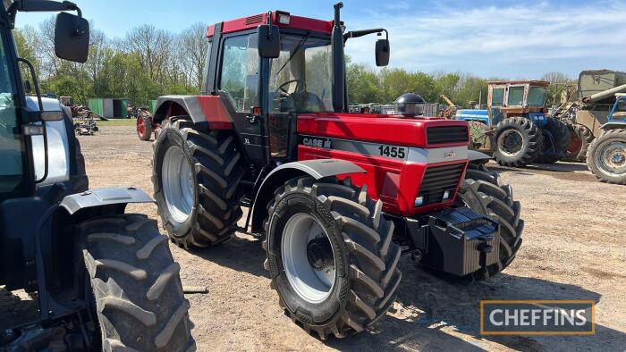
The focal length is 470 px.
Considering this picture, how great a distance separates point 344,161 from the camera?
13.0 ft

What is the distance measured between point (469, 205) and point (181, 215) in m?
3.41

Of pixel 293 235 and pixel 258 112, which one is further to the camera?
pixel 258 112

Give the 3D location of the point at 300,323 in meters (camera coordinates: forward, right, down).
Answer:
(3.82, -0.11, 1.20)

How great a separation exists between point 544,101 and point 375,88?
4422cm

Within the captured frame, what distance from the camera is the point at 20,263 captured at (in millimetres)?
2416

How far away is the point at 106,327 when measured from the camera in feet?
6.79

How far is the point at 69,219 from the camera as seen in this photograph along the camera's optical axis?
2420 millimetres

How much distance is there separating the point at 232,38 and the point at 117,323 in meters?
3.97

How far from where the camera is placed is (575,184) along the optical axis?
418 inches

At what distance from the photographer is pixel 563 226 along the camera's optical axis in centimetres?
703

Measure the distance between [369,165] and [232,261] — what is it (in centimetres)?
209

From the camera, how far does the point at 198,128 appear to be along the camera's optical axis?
530cm

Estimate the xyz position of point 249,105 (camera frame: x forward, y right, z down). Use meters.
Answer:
(5.05, -0.69, -0.76)

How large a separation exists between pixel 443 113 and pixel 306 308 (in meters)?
16.3

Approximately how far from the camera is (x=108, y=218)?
2.36 m

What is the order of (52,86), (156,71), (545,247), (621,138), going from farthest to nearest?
1. (156,71)
2. (52,86)
3. (621,138)
4. (545,247)

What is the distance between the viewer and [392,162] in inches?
154

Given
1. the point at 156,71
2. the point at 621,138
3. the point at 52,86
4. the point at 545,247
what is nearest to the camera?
the point at 545,247

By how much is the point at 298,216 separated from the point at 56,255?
6.01 feet

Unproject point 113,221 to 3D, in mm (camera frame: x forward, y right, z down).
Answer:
(2338, -996, 225)

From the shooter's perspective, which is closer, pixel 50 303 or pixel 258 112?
pixel 50 303

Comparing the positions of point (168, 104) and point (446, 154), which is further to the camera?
point (168, 104)
